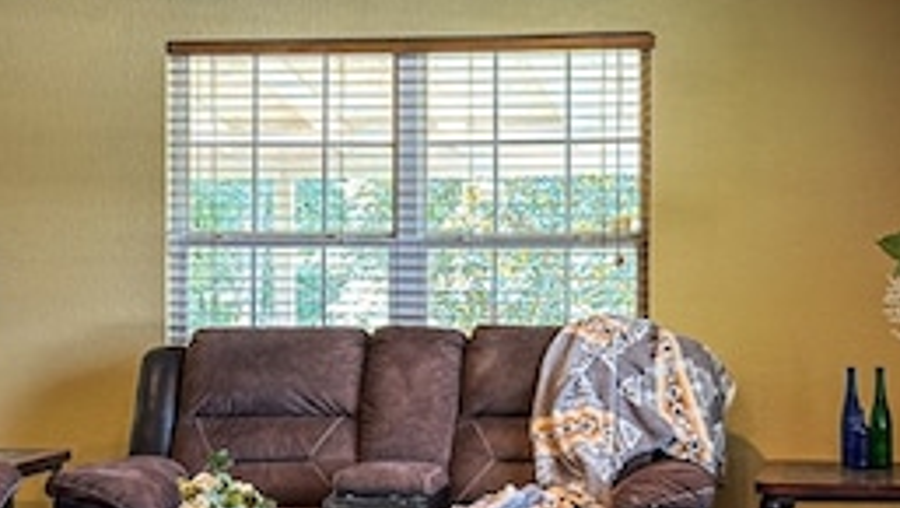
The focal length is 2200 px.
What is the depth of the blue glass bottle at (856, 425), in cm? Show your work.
Opposite edges: (855, 366), (854, 471)
Physical span ≈ 33.6 cm
Span in the image = √((855 − 854)² + (471 − 366)²) = 105 px
Depth = focal length × physical span / span in the image = 2200 × 33.6 / 105 = 704.0 cm
